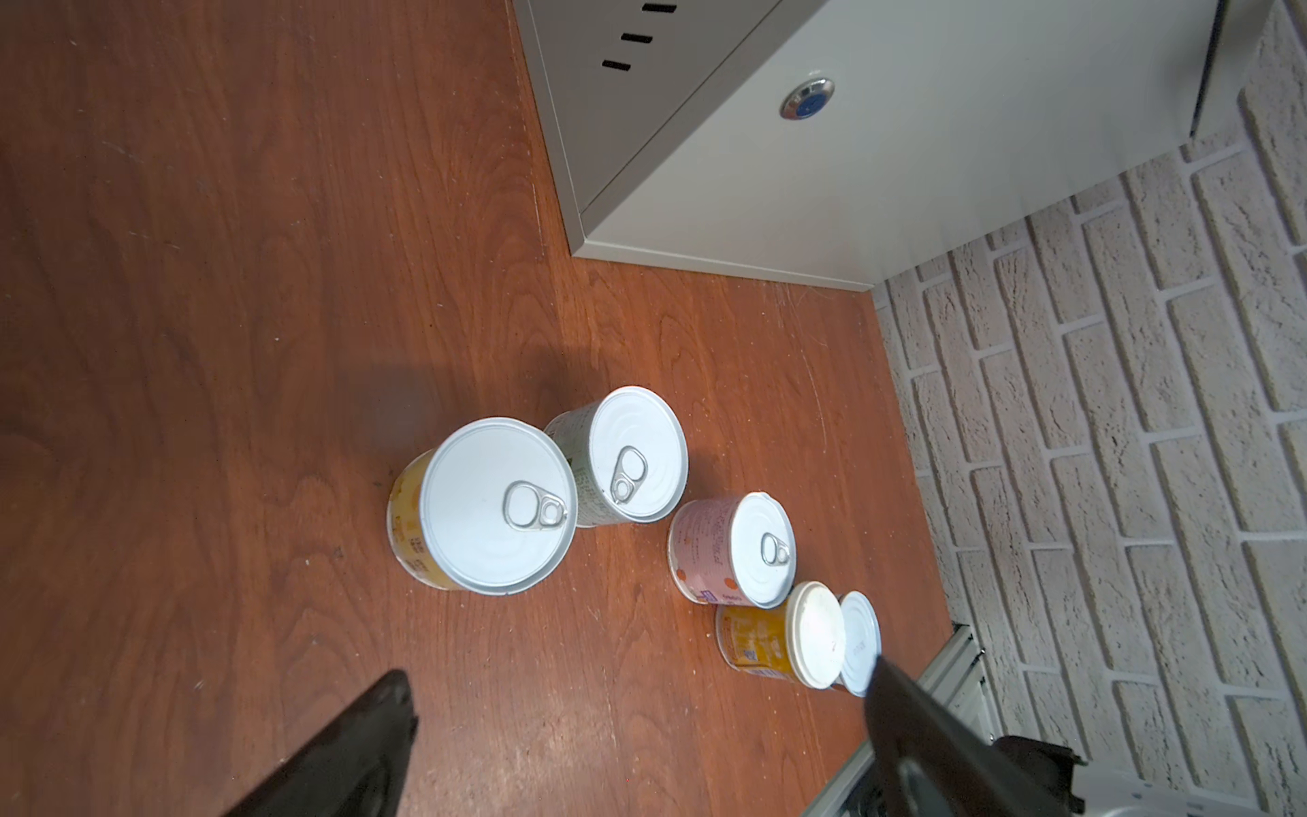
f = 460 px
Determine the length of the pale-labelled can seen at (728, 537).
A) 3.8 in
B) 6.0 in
A
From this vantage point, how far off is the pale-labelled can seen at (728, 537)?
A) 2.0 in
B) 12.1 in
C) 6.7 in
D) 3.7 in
B
